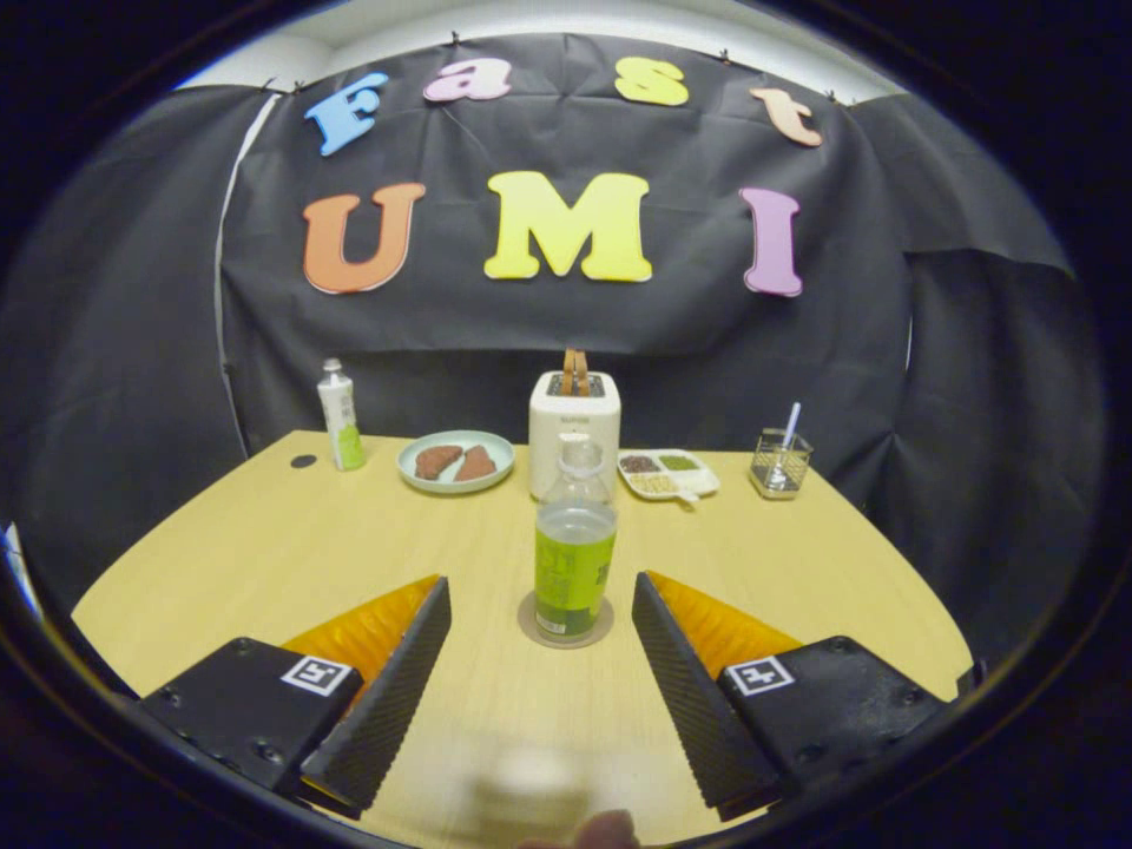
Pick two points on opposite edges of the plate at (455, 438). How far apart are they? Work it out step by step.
Real size ≈ 19.1 cm
Edge pixels: (397, 462), (512, 462)
Size in pixels = 512 - 397 = 115 px
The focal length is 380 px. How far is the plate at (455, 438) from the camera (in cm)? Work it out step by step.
Depth = focal length * real size / size in pixels = 380 * 19.1 / 115 = 63.1 cm
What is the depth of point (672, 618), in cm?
10.6
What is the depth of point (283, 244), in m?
0.634
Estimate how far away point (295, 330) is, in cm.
71.3
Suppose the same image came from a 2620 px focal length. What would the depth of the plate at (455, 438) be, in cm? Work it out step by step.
Depth = focal length * real size / size in pixels = 2620 * 19.1 / 115 = 435.1 cm
